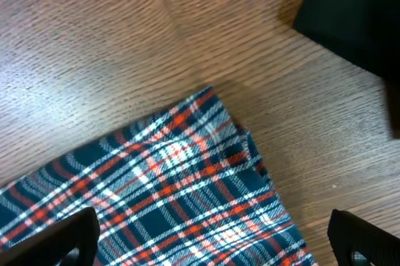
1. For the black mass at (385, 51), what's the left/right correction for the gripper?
Right by 90mm.
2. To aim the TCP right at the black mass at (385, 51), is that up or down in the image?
Up.
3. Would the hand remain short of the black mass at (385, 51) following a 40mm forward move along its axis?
Yes.
